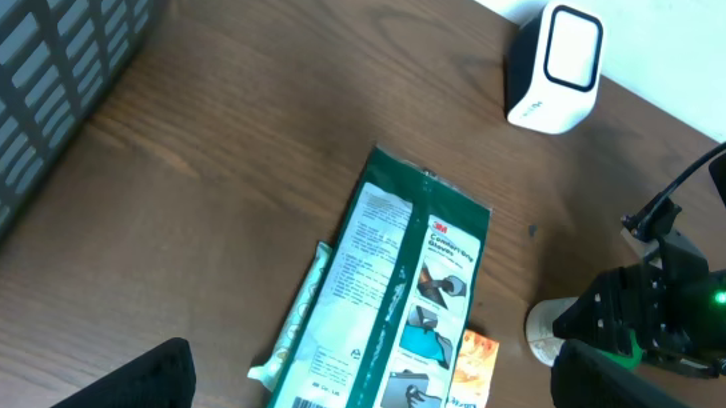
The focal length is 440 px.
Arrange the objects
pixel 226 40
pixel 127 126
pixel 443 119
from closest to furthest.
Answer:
pixel 127 126 → pixel 226 40 → pixel 443 119

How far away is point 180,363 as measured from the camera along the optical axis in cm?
9.2

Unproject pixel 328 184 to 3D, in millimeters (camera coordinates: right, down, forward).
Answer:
(-32, -18, 411)

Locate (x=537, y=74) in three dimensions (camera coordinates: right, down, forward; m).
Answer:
(0.185, -0.138, 0.457)

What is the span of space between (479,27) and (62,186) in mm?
474

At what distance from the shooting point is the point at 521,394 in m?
0.419

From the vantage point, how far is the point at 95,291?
32.3 centimetres

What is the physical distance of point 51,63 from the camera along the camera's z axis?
23.2 centimetres

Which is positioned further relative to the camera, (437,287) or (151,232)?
(437,287)

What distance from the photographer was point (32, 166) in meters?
0.278

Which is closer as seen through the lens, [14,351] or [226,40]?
[14,351]

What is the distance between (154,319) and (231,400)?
8.6cm

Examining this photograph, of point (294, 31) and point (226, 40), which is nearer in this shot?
point (226, 40)

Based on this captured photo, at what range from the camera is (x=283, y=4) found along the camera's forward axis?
44.9cm

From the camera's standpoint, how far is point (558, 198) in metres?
0.504

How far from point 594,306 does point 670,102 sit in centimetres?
42.7

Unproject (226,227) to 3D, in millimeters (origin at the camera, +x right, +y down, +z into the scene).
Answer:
(-116, 20, 368)

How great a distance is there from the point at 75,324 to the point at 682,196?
27.85 inches

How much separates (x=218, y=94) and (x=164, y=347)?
1.146ft

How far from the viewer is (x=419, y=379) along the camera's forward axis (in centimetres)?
34.2

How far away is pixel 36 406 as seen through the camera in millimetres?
293

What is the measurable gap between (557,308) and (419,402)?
7.03 inches

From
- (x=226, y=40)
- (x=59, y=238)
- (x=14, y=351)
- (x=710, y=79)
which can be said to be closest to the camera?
(x=14, y=351)
